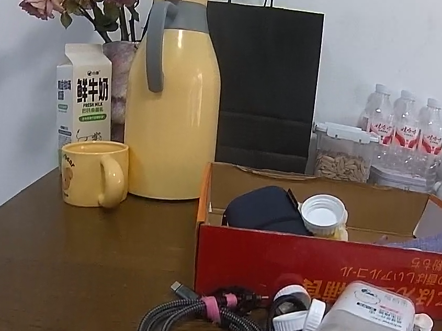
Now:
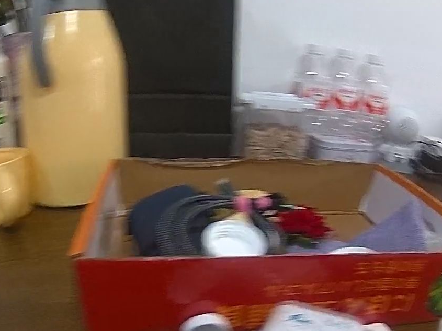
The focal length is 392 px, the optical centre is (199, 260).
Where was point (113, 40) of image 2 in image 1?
[213, 61]
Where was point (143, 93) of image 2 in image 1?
[231, 111]
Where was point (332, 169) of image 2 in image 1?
[391, 193]
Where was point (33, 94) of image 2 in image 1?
[140, 97]
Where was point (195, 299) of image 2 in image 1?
[285, 270]
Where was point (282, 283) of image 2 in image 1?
[353, 265]
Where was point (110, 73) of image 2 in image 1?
[209, 89]
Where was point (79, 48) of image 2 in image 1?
[185, 63]
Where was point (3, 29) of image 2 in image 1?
[109, 35]
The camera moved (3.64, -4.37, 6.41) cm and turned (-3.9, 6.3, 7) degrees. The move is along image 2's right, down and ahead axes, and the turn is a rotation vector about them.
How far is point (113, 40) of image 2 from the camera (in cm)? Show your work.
Same point in image 1: (213, 61)
Lens distortion: too large to triangulate
Depth by eye ≈ 43.4 cm
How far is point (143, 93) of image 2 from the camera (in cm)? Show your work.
Same point in image 1: (231, 111)
Lens distortion: too large to triangulate
Depth by eye ≈ 55.9 cm
